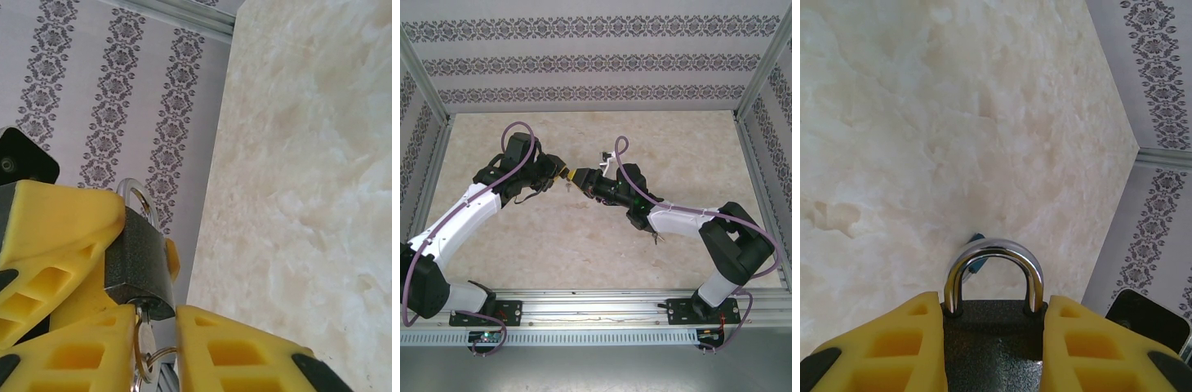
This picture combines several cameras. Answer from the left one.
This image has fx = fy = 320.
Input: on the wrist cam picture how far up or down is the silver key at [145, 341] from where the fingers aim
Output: down by 0.7 centimeters
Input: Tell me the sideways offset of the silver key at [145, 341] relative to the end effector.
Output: left by 0.3 centimeters
